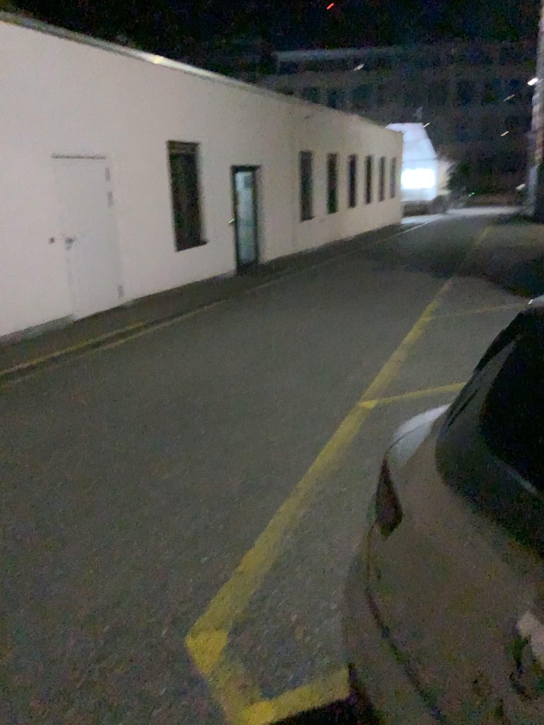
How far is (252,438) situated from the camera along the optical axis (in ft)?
13.4

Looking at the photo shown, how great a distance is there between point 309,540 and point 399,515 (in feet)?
5.65

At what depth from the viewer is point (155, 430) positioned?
4.30m

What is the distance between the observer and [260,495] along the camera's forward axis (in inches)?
129

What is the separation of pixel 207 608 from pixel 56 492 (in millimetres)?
1390

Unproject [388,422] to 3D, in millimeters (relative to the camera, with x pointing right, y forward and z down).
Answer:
(825, 4254, 474)

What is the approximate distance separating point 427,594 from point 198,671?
4.20 ft

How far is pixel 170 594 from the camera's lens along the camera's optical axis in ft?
8.04

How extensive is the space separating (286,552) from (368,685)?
62.7 inches

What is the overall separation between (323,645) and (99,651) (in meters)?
0.80

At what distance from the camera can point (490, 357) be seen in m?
1.32

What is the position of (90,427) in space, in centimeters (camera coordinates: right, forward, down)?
(-130, 437, 53)

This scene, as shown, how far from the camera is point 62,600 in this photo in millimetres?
2441

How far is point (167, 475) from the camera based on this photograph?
11.6ft

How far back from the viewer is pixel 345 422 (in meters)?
4.34

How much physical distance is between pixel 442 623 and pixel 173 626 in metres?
1.55

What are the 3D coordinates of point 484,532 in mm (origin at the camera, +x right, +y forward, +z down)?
(352, 997, 293)

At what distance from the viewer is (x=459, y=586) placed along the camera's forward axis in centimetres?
95
